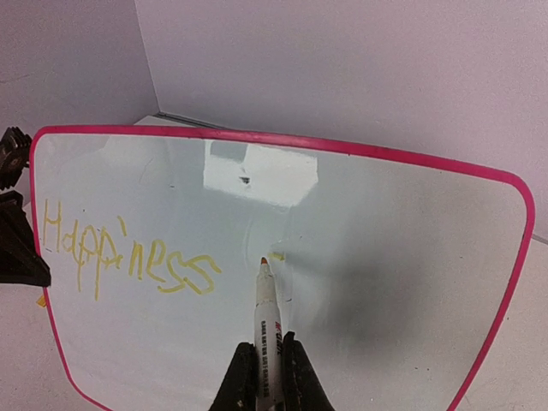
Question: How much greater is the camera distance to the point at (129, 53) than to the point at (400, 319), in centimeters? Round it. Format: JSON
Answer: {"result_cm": 50}

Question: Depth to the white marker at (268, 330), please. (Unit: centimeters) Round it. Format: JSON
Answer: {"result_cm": 9}

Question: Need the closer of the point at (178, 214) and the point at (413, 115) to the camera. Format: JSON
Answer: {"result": "point at (178, 214)"}

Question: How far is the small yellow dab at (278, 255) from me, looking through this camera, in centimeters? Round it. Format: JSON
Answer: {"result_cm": 15}

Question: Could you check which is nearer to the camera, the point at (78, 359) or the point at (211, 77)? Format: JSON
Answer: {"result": "point at (78, 359)"}

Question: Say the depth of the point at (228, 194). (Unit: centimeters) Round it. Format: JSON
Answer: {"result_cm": 15}

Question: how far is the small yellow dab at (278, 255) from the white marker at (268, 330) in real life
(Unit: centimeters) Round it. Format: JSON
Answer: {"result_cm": 6}

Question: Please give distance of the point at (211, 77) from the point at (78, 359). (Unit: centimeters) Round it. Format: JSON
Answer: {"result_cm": 60}

